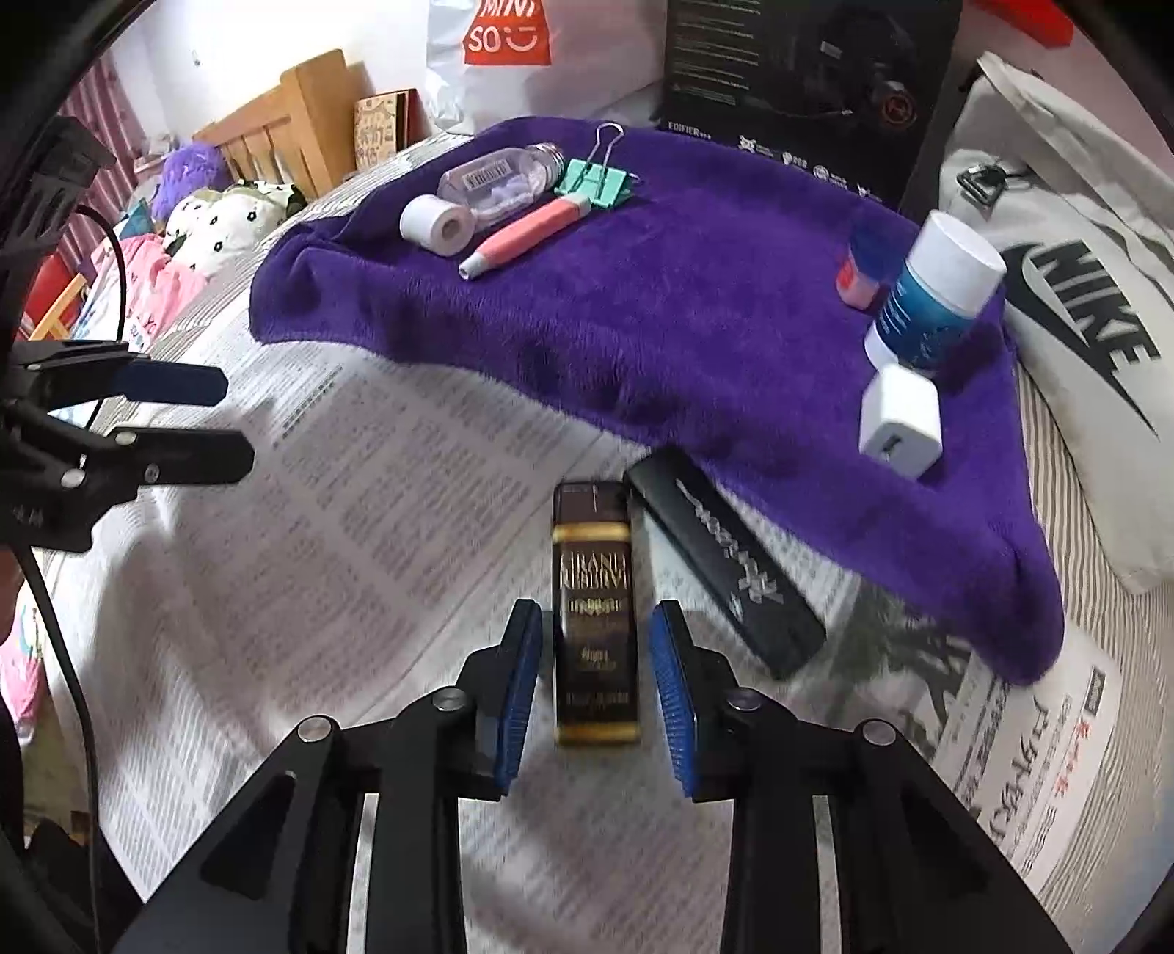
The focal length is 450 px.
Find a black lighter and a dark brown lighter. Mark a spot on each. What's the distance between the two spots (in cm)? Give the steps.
Black lighter: pixel (723, 562), depth ≈ 12.2 cm
Dark brown lighter: pixel (595, 610), depth ≈ 11.6 cm
Offset across the image ≈ 3.8 cm
Depth offset = 12.2 − 11.6 = 0.6 cm
Total distance = √(offset across the image² + depth offset²) = √(3.8² + 0.6²) = 3.8 cm
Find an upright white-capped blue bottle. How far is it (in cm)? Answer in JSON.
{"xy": [932, 298], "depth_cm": 12.0}
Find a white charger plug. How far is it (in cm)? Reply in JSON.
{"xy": [901, 420], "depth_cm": 12.0}
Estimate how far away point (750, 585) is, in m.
0.12
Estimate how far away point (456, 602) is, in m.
0.13
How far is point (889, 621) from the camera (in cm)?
12.1
